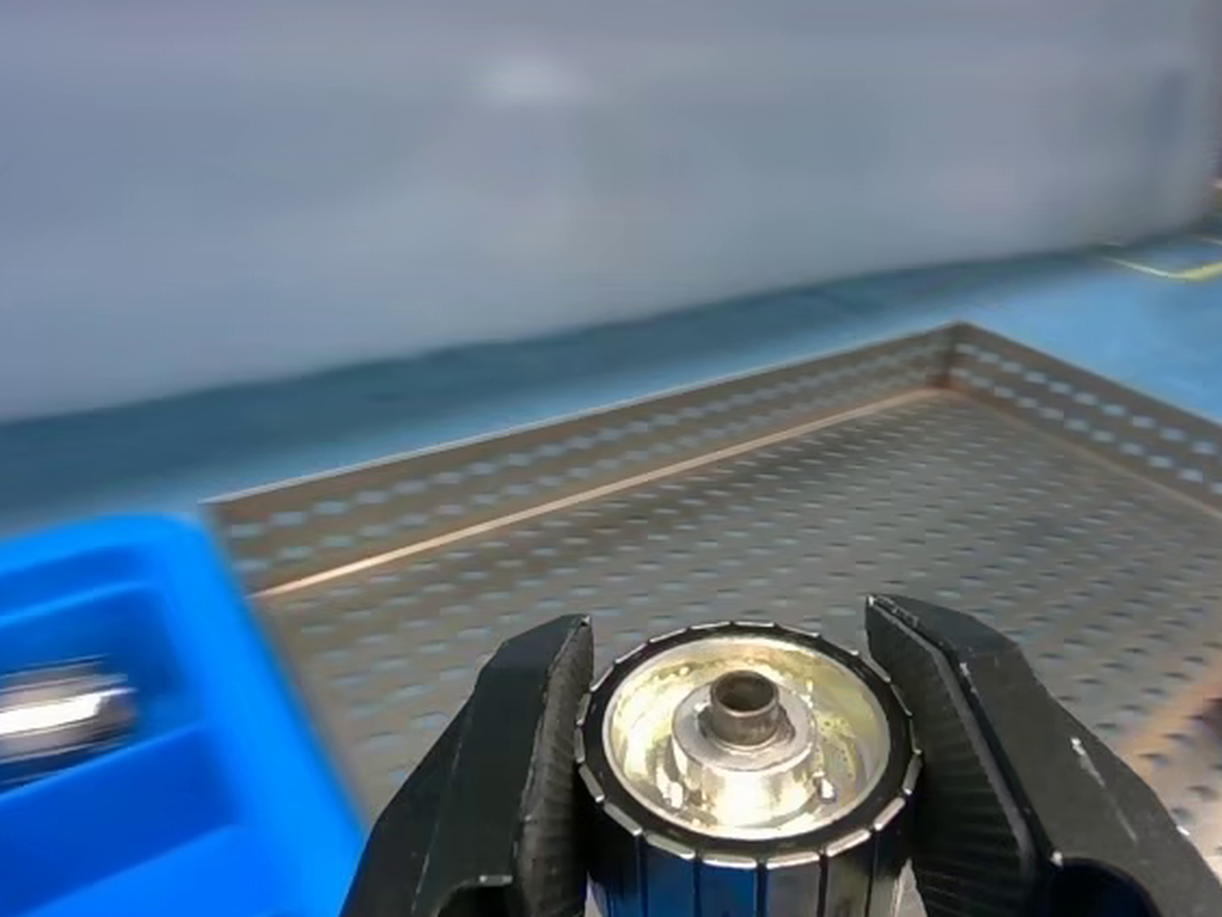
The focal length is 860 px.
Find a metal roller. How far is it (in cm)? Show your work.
Location: (746, 755)
Endpoints: (592, 810), (911, 810)
Apparent span = 911 - 592 = 319 px
Physical span ~ 2.8 cm
Depth = focal length * physical span / apparent span = 860 * 2.8 / 319 = 7.5 cm
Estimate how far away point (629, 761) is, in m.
0.08
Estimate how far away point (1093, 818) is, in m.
0.06
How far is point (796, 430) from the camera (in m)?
0.46
